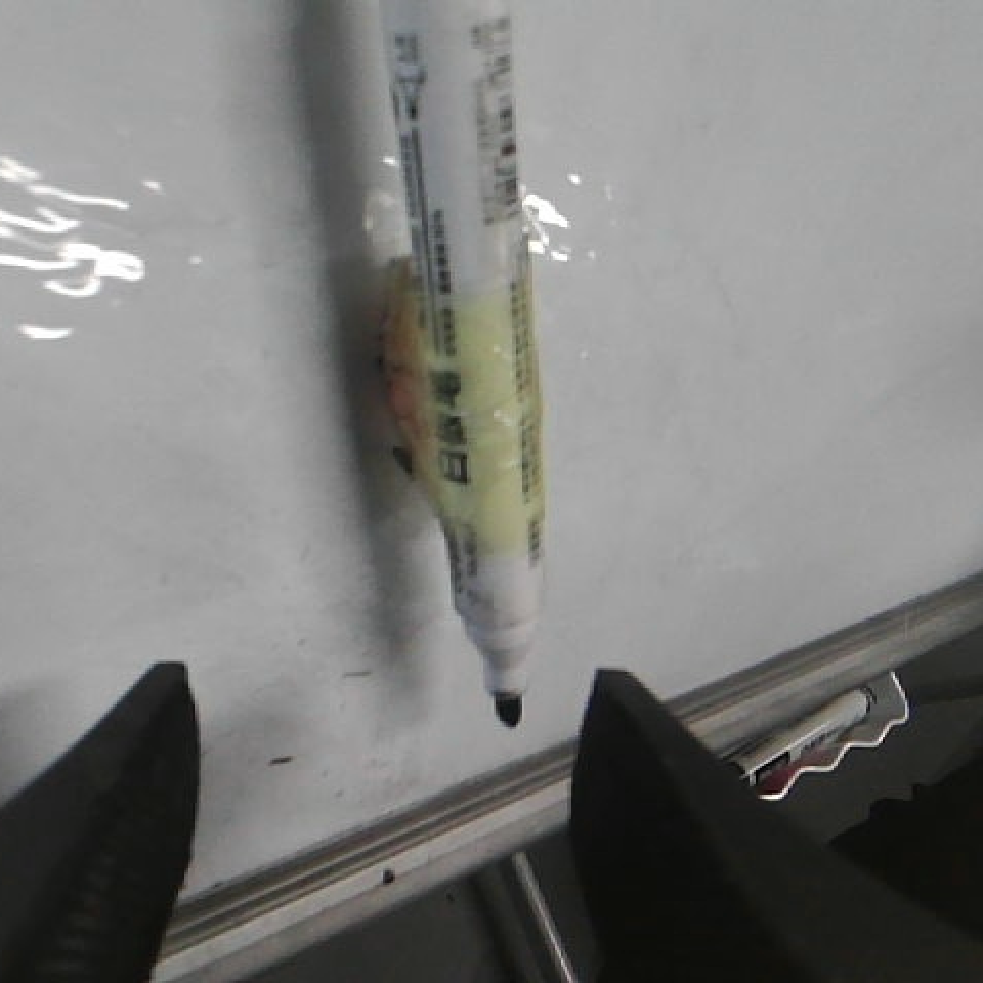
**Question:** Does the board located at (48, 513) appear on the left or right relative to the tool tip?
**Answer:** left

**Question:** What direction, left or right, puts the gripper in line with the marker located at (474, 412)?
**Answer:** right

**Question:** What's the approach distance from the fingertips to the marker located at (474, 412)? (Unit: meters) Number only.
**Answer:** 0.043

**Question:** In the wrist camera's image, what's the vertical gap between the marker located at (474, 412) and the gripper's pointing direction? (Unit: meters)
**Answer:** 0.025 up

